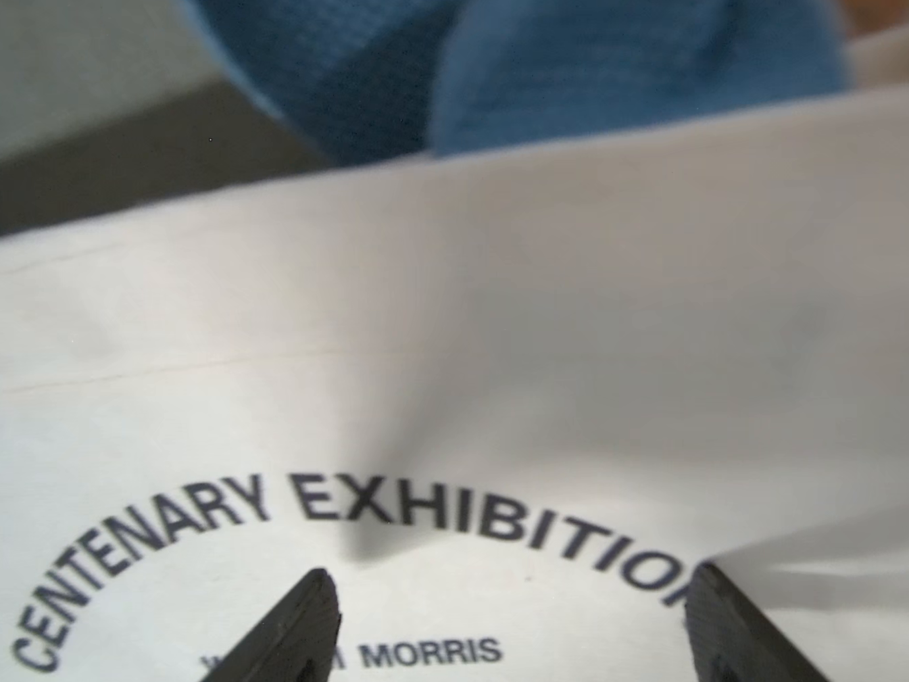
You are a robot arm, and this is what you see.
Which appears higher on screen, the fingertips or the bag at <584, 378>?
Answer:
the bag at <584, 378>
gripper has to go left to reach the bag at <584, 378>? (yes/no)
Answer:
no
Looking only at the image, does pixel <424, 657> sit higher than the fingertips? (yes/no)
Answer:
no
